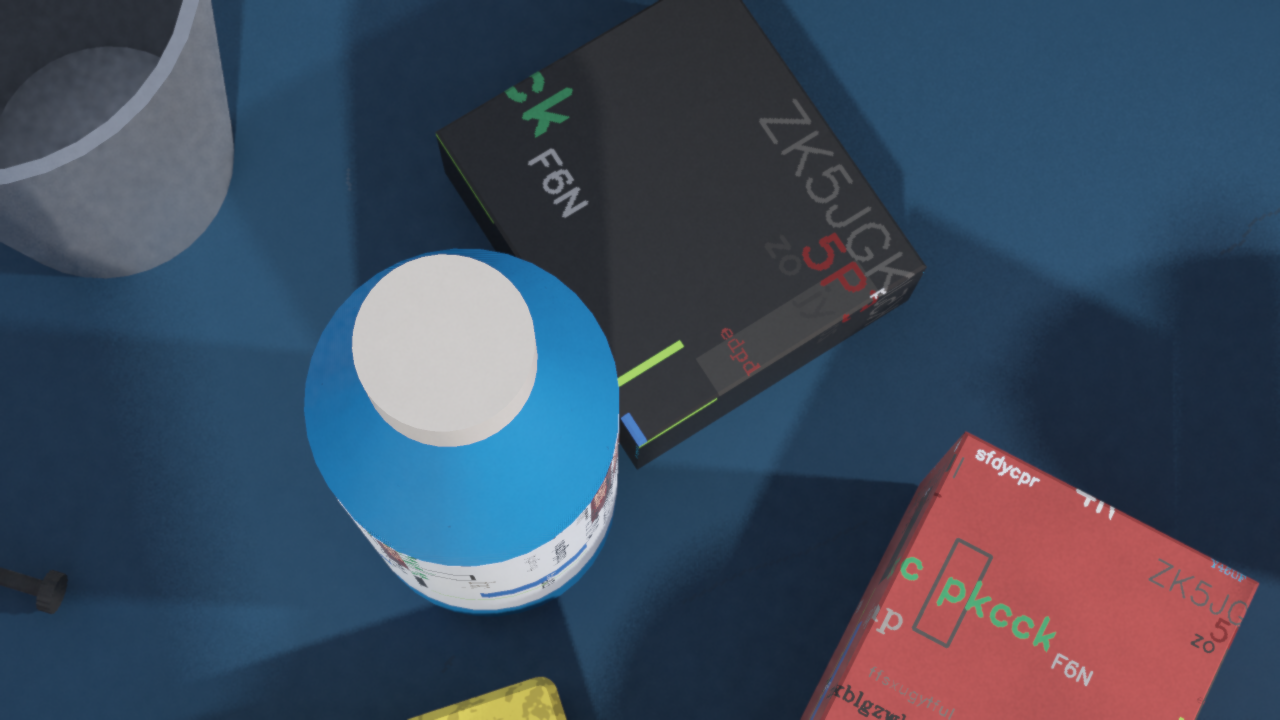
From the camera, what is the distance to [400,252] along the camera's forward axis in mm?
489

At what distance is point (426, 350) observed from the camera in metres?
0.334

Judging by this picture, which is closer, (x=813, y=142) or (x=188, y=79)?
(x=188, y=79)

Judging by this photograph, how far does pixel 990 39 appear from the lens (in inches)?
19.84

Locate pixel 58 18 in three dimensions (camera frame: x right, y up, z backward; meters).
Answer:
(-0.137, 0.081, -0.480)

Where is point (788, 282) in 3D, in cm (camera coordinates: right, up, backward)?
(3.3, 1.7, -45.7)

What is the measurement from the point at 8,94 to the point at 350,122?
82 mm

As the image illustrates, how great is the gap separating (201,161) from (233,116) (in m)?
0.052

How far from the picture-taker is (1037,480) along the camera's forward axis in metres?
0.414

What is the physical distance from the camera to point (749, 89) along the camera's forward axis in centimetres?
46.7

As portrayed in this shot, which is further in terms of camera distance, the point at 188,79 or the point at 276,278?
the point at 276,278

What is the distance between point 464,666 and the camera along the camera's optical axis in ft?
1.529

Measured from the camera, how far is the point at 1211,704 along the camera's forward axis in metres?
0.467

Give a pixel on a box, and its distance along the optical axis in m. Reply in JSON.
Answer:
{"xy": [684, 211], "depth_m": 0.460}

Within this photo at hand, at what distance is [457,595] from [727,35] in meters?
0.143

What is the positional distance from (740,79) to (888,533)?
0.364ft

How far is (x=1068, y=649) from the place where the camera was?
0.406 meters

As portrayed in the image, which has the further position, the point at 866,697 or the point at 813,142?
the point at 813,142
